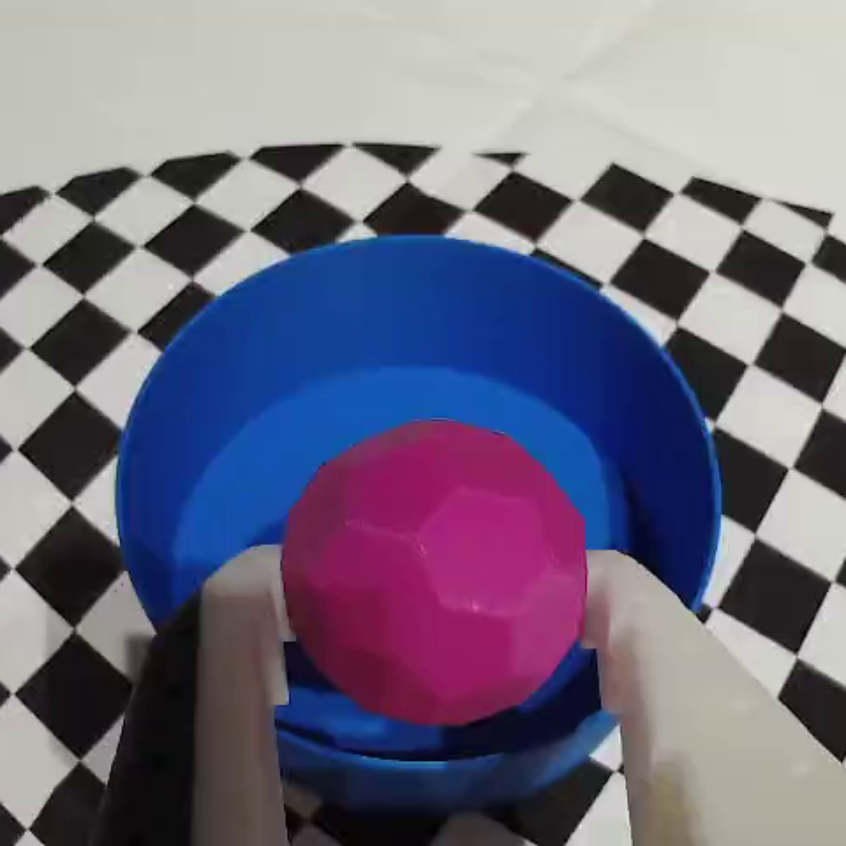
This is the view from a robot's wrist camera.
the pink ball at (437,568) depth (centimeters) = 10.4
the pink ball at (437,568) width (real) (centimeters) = 3.6
